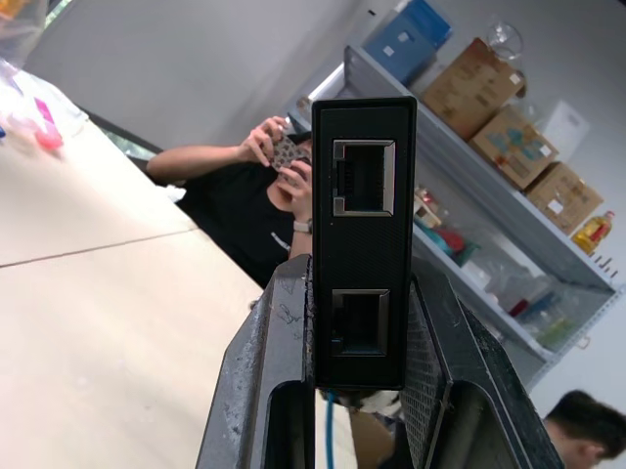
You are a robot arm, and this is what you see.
Out of the box at (363, 244) and the phone at (285, 151), the one further from the camera is the phone.
As far as I can tell, the point at (365, 249) is 8 cm from the camera.
The image puts the point at (386, 336) at a depth of 8 cm.
